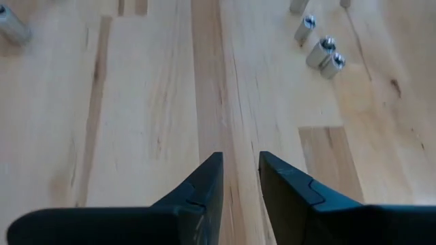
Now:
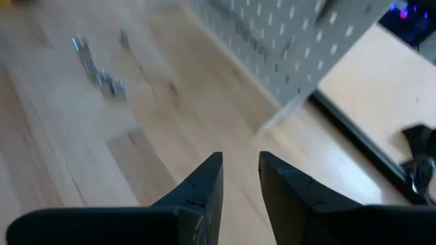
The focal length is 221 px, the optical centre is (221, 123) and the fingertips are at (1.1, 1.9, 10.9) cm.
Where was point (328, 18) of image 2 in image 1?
out of view
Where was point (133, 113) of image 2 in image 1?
[338, 105]
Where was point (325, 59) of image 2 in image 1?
out of view
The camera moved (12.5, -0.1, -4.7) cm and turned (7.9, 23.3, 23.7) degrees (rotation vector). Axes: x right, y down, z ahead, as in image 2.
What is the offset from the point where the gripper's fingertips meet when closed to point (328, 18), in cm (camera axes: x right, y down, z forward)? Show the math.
Match in image 1: out of view, so can't triangulate
Estimated depth ~ 25.9 cm
Right of the camera ~ 12.6 cm
Down from the camera ~ -12.5 cm
From the fingertips = (right, down, depth) - fingertips = (12.6, -12.5, 25.9) - (1.1, 1.9, 10.9) = (11.5, -14.4, 15.0) cm
Between the fingers? no
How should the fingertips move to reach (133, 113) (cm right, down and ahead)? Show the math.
Match in image 1: (338, 105)
Lens distortion: small
Corrected for the turn = (338, 105) rotated by (-7.9, -23.3, -23.7) degrees = (231, 112)
Shift in x = 231 - 133 = 98 px
Pixels from centre = 231 - 221 = 10 px
Depth = (focal length * move right - pixels from centre * move ahead) / shift = (221 * 12.5 - 10 * (-4.7)) / 98 = (2762.5 - (-47)) / 98 = 2809.5 / 98 = 28.7 cm
Right of the camera = (x - centre x) * depth / focal length = (133 - 221) * 28.7 / 221 = -11.4 cm
Down from the camera = (y - centre y) * depth / focal length = (113 - 123) * 28.7 / 221 = -1.3 cm
From the fingertips = (right, down, depth) - fingertips = (-11.4, -1.3, 28.7) - (1.1, 1.9, 10.9) = (-12.5, -3.2, 17.8) cm
Between the fingers? no
